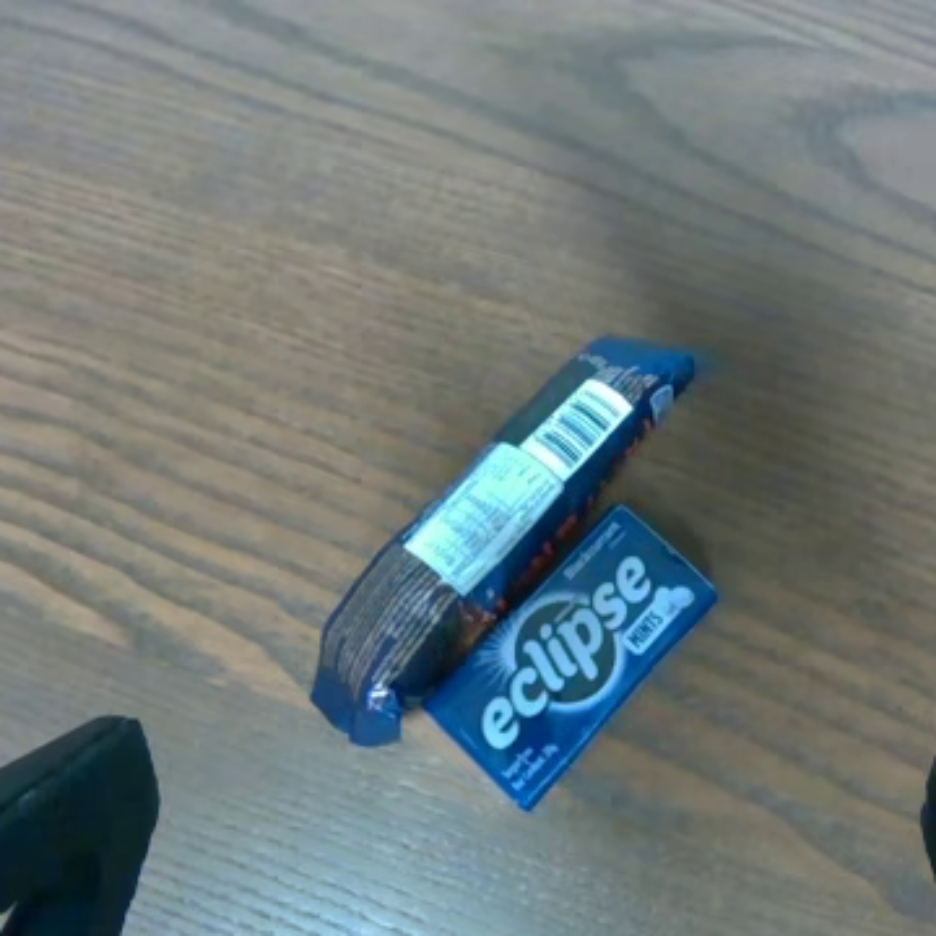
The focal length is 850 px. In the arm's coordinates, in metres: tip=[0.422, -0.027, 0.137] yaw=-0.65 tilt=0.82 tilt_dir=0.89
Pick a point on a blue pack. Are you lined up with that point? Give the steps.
Blue pack: pixel (547, 677)
Going straight down, the gripper lands at: (510, 783)
Gap right in the picture ≈ 0.009 m
Gap up in the picture ≈ 0.027 m
Picture right, in the arm's axes = (cos(yaw), sin(yaw)) = (cos(-0.65), sin(-0.65)) = (0.796, -0.605)
Picture up, in the arm's axes = (-sin(yaw), cos(yaw)) = (0.605, 0.796)
Move = gap right · picture right + gap up · picture up = 0.009 · (0.796, -0.605) + 0.027 · (0.605, 0.796) = (0.023, 0.016) m
New position = tip + move = (0.422, -0.027) + (0.023, 0.016) = (0.445, -0.011) m
Length of the move = √(0.023² + 0.016²) = 0.028 m
Lined up (within 0.02 m)? 0.028 ≥ 0.02, so no
